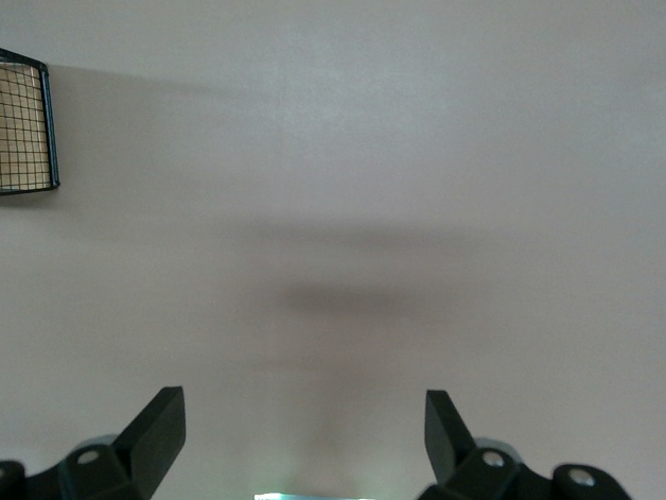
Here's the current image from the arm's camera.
[INFO] est. distance the rack near <22, 121> to the surface at <29, 153>: 39 mm
[INFO] nearer the camera, the rack near <22, 121> or the surface at <33, 293>: The rack near <22, 121>
[INFO] d(the surface at <380, 295>, the surface at <298, 335>): 131 mm
[INFO] viewer distance to the surface at <204, 115>: 529 mm
[INFO] sensor-to-surface at <298, 335> distance: 593 mm
[INFO] range to the surface at <380, 295>: 576 mm
[INFO] distance the surface at <479, 97> to the surface at <33, 293>: 673 mm
